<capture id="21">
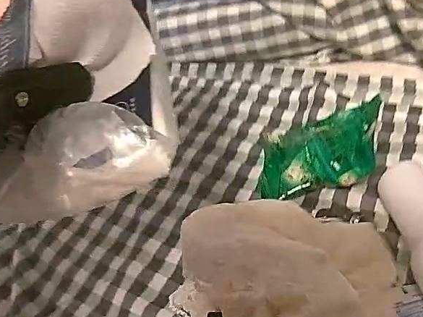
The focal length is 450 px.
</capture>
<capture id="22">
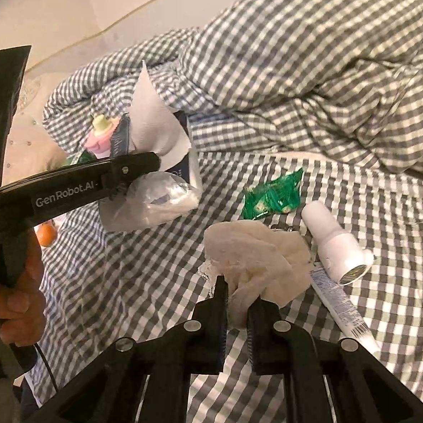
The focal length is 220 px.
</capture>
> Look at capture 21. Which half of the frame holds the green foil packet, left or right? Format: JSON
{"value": "right"}
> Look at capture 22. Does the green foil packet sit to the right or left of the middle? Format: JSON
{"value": "right"}
